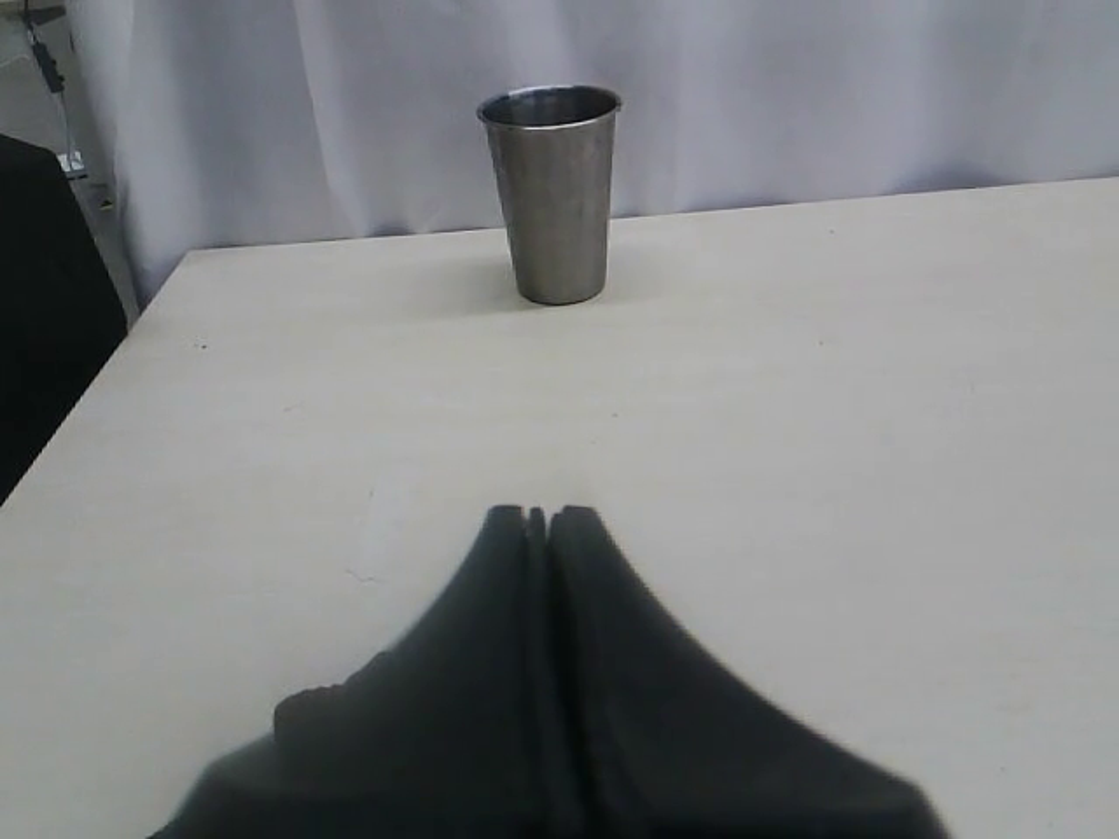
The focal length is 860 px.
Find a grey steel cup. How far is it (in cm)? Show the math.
Position in the image: (551, 193)
Edge pixels: (544, 88), (592, 296)
Span in the image = √((592 - 544)² + (296 - 88)²) = 213 px
Real span ≈ 13.9 cm
Distance = focal length · real span / span in the image = 860 · 13.9 / 213 = 56.1 cm
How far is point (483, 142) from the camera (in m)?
0.653
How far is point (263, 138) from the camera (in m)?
0.651
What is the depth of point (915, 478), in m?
0.402
